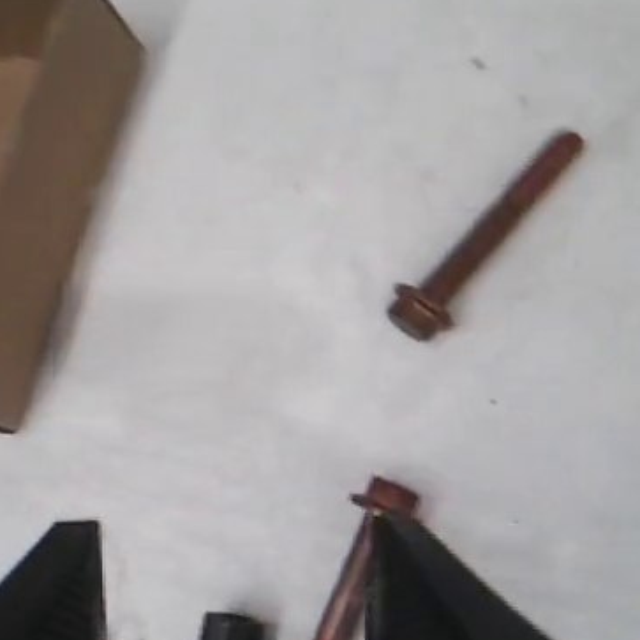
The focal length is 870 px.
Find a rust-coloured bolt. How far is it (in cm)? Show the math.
Location: (420, 312)
Opposite edges: (401, 328), (560, 176)
Size in pixels = sqrt((560 - 401)**2 + (328 - 176)**2) = 220 px
Real size ~ 6.8 cm
Distance from the camera = focal length * real size / size in pixels = 870 * 6.8 / 220 = 26.9 cm
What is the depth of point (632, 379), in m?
0.241
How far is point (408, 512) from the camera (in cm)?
24.5
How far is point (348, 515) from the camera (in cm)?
25.5
